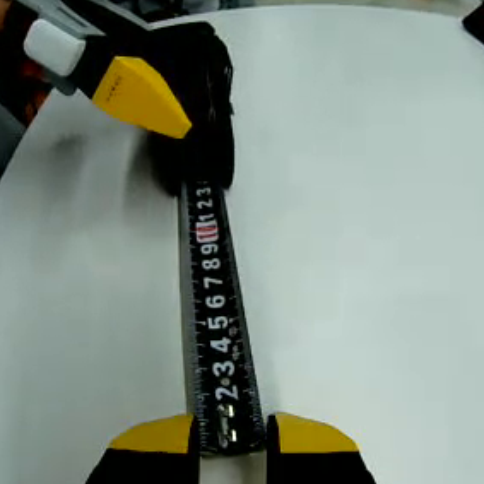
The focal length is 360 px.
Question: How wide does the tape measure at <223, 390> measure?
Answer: 0.022 meters

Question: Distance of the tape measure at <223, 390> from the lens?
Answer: 0.113 meters

